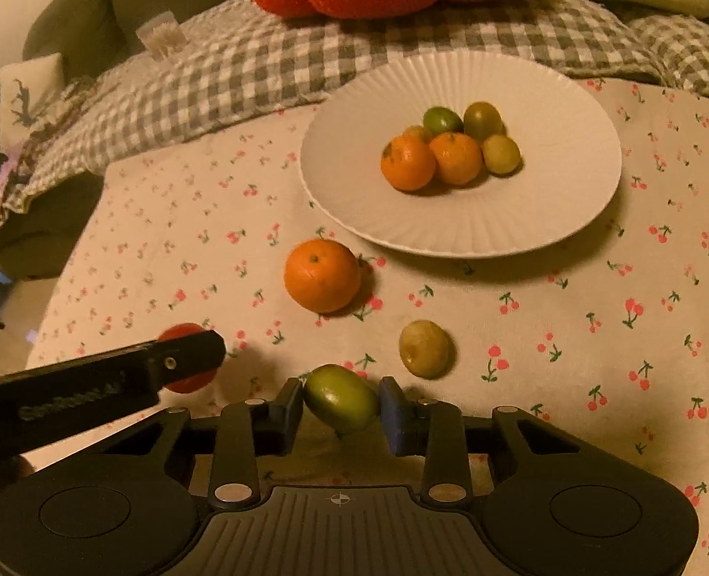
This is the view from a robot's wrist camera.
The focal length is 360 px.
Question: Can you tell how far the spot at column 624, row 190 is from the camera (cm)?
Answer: 20

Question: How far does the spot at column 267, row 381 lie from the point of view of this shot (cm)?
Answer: 20

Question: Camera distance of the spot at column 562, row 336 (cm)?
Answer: 17

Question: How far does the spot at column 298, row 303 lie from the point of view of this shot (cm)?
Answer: 21

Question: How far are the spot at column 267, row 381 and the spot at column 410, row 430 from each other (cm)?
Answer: 13

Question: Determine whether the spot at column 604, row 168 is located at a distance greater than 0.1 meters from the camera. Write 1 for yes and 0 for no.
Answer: 1

